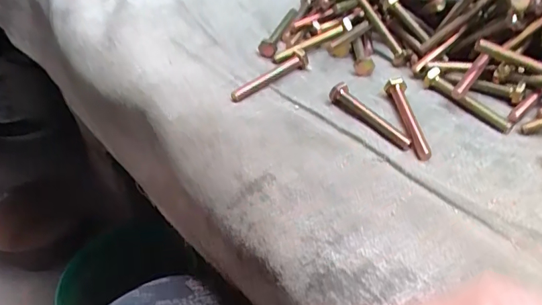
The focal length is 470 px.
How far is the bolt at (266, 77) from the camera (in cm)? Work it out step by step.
Edge pixels: (232, 101), (306, 54)
Actual span ≈ 6.3 cm
Apparent span = √((306 − 232)² + (101 − 54)²) = 88 px
Depth = focal length × actual span ÷ apparent span = 470 × 6.3 ÷ 88 = 33.6 cm
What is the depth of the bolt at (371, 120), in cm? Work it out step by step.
Edge pixels: (332, 87), (405, 150)
Actual span ≈ 6.1 cm
Apparent span = √((405 − 332)² + (150 − 87)²) = 96 px
Depth = focal length × actual span ÷ apparent span = 470 × 6.1 ÷ 96 = 29.9 cm
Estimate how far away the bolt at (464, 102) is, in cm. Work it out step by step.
Edge pixels: (425, 74), (512, 124)
Actual span ≈ 6.4 cm
Apparent span = √((512 − 425)² + (124 − 74)²) = 100 px
Depth = focal length × actual span ÷ apparent span = 470 × 6.4 ÷ 100 = 30.1 cm
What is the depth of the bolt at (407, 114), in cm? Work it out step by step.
Edge pixels: (390, 78), (430, 158)
Actual span ≈ 5.5 cm
Apparent span = √((430 − 390)² + (158 − 78)²) = 89 px
Depth = focal length × actual span ÷ apparent span = 470 × 5.5 ÷ 89 = 29.0 cm
